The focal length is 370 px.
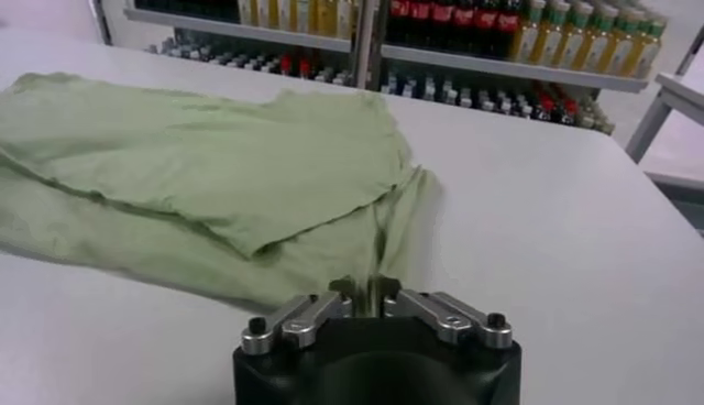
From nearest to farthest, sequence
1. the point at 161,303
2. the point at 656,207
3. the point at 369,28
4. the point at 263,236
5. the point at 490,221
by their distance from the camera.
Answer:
the point at 161,303, the point at 263,236, the point at 490,221, the point at 656,207, the point at 369,28

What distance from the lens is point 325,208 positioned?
1.149 ft

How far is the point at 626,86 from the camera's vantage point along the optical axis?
1178 millimetres

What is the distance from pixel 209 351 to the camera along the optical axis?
0.235 meters

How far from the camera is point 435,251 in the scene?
0.334m

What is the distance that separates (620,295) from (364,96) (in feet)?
1.462

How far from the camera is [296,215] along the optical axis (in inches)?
13.28

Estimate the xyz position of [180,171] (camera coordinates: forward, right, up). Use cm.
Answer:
(38.0, -18.3, 3.7)

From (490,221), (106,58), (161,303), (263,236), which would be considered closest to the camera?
(161,303)

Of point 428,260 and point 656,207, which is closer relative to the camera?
point 428,260

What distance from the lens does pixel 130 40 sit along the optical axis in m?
2.012

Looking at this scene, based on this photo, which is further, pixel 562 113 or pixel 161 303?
pixel 562 113

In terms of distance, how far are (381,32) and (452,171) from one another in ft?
3.097

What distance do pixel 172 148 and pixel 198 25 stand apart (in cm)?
114.5

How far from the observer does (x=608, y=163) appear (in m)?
0.519

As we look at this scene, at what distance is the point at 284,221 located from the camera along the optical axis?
12.85 inches

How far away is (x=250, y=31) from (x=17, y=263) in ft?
4.054

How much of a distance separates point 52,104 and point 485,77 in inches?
54.69

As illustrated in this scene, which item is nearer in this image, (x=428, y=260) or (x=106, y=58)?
(x=428, y=260)

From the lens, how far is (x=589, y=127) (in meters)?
1.274

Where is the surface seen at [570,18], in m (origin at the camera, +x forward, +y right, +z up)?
(1.130, 0.670, 0.589)

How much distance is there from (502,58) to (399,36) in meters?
0.356

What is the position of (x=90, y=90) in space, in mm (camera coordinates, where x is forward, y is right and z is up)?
(532, -391, 171)
